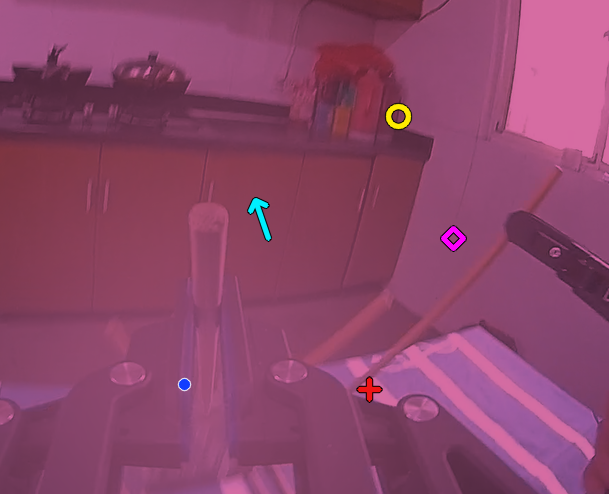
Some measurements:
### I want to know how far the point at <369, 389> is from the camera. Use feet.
2.0ft

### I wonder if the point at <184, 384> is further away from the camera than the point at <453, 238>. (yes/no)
no

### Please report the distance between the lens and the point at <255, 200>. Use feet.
5.4ft

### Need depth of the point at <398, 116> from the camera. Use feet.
7.2ft

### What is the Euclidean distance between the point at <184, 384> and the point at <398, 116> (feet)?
7.5ft

